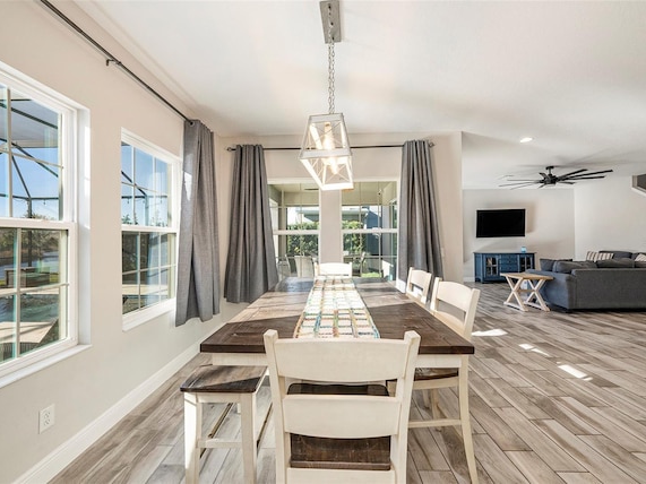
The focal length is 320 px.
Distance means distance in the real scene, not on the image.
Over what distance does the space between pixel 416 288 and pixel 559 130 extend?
286 centimetres

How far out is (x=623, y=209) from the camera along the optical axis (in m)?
7.28

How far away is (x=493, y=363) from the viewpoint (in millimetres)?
2997

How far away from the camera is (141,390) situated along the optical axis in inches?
92.6

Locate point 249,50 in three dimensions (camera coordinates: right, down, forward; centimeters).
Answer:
(-51, -133, 224)

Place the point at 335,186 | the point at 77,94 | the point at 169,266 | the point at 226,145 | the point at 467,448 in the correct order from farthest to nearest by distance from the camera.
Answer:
the point at 226,145 → the point at 169,266 → the point at 335,186 → the point at 77,94 → the point at 467,448

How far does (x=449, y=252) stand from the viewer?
403 cm

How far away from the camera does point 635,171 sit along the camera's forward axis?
652 cm

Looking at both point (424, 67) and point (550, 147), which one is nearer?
point (424, 67)

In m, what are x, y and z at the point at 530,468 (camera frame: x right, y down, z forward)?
(1.03, 1.13, 1.61)

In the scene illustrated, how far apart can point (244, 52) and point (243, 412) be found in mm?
2252

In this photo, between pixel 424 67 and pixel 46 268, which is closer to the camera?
pixel 46 268

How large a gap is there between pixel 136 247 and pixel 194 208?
651 millimetres

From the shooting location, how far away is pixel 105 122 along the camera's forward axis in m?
2.05

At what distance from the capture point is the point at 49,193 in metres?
1.75

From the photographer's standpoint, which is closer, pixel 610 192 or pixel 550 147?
pixel 550 147

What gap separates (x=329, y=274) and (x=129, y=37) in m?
2.47

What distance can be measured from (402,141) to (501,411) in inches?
119

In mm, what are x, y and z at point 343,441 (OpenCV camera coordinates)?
(68, 672, 1089)

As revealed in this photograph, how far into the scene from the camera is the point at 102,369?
1979mm

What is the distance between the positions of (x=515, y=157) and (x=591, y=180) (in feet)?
12.5

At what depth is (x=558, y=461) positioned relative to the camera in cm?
166

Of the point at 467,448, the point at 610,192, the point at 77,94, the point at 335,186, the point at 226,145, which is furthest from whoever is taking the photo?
the point at 610,192
